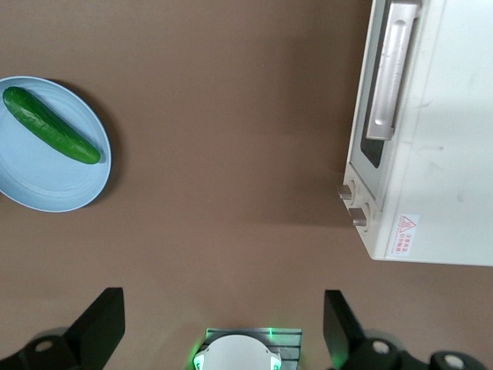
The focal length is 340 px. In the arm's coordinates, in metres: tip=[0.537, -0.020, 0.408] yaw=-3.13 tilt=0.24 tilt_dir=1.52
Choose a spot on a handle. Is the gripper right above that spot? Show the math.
Handle: pixel (391, 68)
Going straight down, the gripper lands at: (249, 114)
Error right in the picture: about 0.144 m
Error up in the picture: about 0.080 m
Picture right, in the arm's axes = (cos(yaw), sin(yaw)) = (cos(-3.13), sin(-3.13)) = (-1.000, -0.012)
Picture up, in the arm's axes = (-sin(yaw), cos(yaw)) = (0.012, -1.000)
Move = error right * picture right + error up * picture up = 0.144 * (-1.000, -0.012) + 0.080 * (0.012, -1.000) = (-0.143, -0.082) m
Target = tip + move = (0.537, -0.020) + (-0.143, -0.082) = (0.394, -0.102) m
Distance to move = sqrt((-0.143)^2 + (-0.082)^2) = 0.165 m
Lined up (within 0.02 m)? 0.165 >= 0.02, so no
